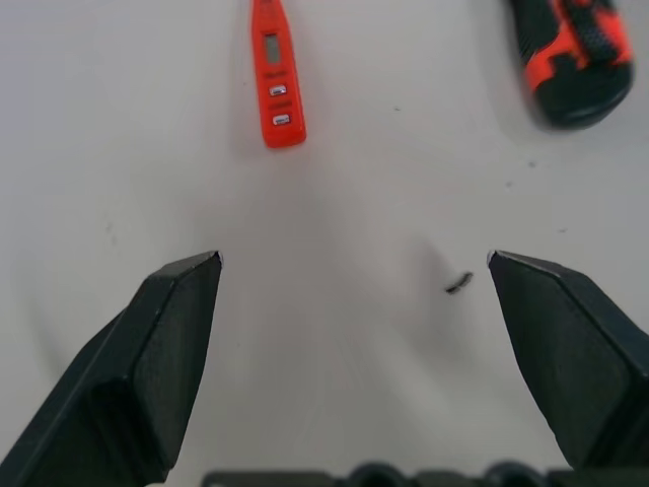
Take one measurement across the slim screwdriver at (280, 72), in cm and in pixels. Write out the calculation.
True size ≈ 1.6 cm
Edge pixels: (255, 75), (296, 71)
Size in the image = sqrt((296 - 255)^2 + (75 - 71)^2) = 41 px
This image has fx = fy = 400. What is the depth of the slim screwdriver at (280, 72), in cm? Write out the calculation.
Depth = focal length * true size / size in the image = 400 * 1.6 / 41 = 15.6 cm
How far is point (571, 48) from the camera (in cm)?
15.0
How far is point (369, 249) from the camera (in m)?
0.145
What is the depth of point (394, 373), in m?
0.133
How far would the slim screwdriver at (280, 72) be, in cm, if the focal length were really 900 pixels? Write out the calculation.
Depth = focal length * true size / size in the image = 900 * 1.6 / 41 = 35.1 cm
